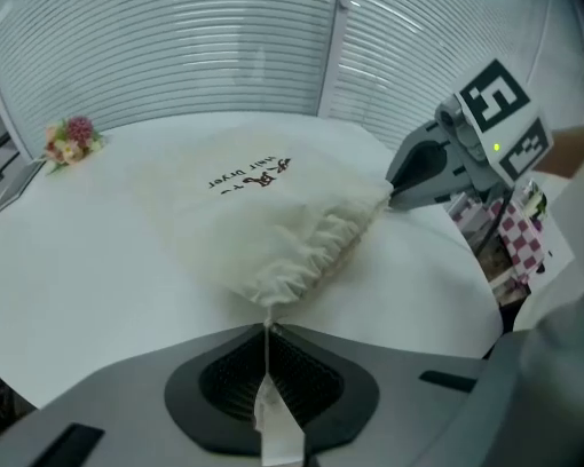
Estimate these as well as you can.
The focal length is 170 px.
Q1. Tell me how far into the scene pixel (191, 332) sits, measured from the camera. Give it in cm. Roughly is fine. Number only.
A1. 10

Q2. Which is further off, pixel (292, 350) or pixel (318, 293)?
A2. pixel (318, 293)

Q3. Please verify whether the lens is less than 95 centimeters from pixel (362, 126). Answer yes or no.
A3. Yes.

Q4. Give the 3D distance separating pixel (166, 299) and pixel (191, 332). Give it in cm. Roughly is fine. Number only.
A4. 3

Q5. Can you tell how far pixel (166, 299) is from the camera? Give it in cm. Roughly is fine. Number only.
A5. 11

Q6. Camera distance of pixel (350, 317)? Give it in cm. Roughly is fine. Number only.
A6. 13

